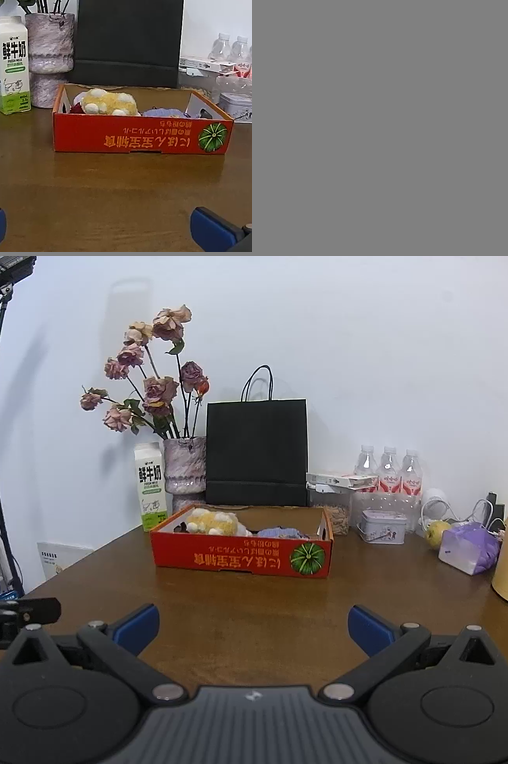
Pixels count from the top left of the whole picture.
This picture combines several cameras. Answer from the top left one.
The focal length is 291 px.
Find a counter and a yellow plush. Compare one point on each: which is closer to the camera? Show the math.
Counter: pixel (100, 182), depth: about 41.9 cm
Yellow plush: pixel (108, 105), depth: about 51.8 cm
Depths: 41.9 < 51.8
Answer: counter
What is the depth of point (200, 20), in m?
0.737
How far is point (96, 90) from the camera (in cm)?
52.5
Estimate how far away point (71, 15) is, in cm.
65.5
